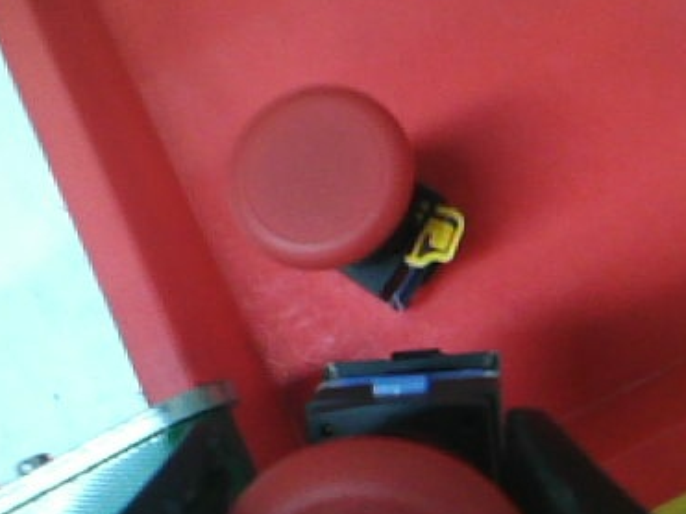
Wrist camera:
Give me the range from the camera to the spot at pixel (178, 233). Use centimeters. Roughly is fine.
25 centimeters

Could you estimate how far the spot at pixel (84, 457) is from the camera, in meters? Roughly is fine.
0.19 meters

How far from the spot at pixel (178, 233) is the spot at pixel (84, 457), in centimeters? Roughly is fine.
8 centimeters

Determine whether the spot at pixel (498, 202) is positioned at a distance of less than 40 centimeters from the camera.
Yes

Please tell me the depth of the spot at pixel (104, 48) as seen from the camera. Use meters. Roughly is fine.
0.28 meters

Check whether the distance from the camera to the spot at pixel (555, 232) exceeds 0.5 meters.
No

